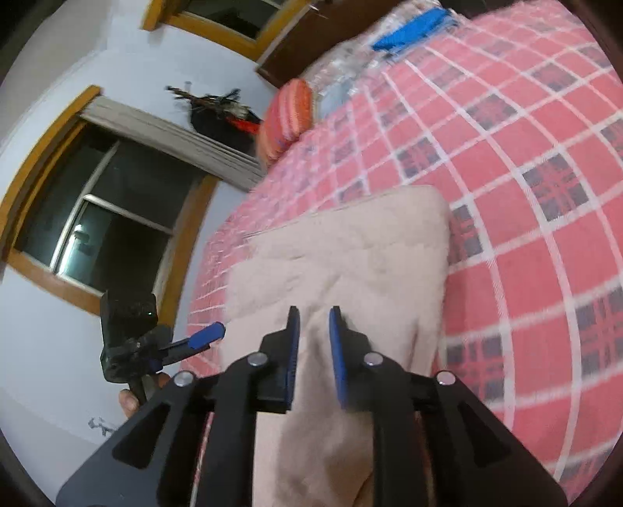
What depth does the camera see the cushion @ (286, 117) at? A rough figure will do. 1132 millimetres.
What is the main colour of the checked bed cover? pinkish red
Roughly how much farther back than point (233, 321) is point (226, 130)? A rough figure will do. 1724 millimetres.
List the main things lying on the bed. beige cloth, striped cushion, bright blue item
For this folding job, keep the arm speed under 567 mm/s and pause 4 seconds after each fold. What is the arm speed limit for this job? The arm speed must stay under 567 mm/s.
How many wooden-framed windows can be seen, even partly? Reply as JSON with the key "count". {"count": 2}
